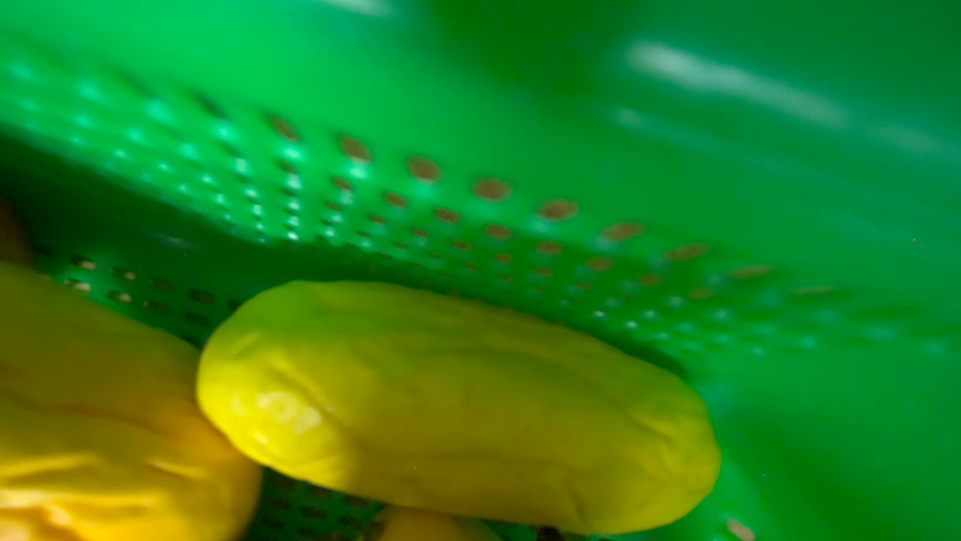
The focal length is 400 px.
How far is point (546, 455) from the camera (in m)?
0.085
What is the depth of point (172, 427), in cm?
8.4
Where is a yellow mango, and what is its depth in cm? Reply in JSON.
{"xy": [405, 396], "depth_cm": 8.0}
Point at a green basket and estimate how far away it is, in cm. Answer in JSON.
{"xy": [200, 138], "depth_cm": 6.3}
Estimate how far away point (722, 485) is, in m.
0.114
